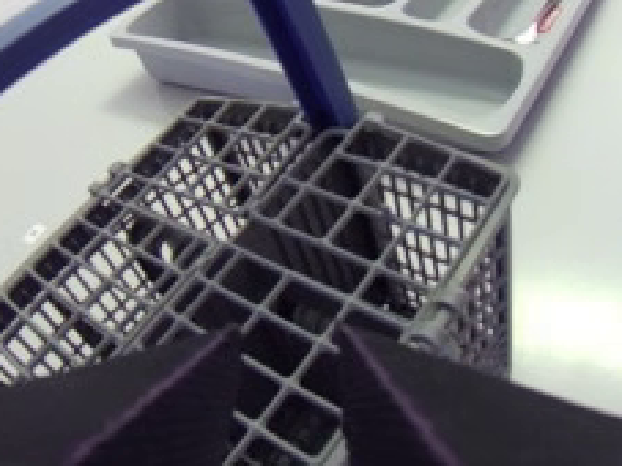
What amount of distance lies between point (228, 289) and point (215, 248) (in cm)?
1.6

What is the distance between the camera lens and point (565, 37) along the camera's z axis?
0.381 m

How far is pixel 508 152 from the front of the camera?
363mm

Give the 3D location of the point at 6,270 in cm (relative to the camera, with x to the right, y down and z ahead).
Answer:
(-22.2, 3.0, 41.6)

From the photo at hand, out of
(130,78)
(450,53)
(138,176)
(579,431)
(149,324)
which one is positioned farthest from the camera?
(130,78)

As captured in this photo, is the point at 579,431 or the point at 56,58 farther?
the point at 56,58

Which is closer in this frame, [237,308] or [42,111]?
[237,308]

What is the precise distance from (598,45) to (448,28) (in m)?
0.122

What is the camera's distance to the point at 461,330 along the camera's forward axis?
188 millimetres

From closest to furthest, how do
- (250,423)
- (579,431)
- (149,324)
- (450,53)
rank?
(579,431)
(250,423)
(149,324)
(450,53)

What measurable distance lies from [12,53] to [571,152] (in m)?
0.319

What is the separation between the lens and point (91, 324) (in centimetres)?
18.5

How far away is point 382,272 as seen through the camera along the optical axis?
173 mm

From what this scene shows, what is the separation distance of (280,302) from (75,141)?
15.52 inches

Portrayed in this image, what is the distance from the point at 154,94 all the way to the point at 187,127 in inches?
11.59

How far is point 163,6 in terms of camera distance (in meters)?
0.530

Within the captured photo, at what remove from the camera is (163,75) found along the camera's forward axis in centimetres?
51.6

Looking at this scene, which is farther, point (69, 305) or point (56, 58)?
point (56, 58)

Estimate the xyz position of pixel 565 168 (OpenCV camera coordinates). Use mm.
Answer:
(150, -36, 342)

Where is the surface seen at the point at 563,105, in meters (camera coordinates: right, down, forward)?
(0.166, -0.081, 0.378)

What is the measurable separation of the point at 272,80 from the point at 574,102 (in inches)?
8.00

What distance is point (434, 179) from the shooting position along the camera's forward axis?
0.625ft

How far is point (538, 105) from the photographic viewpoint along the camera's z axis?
0.385 meters
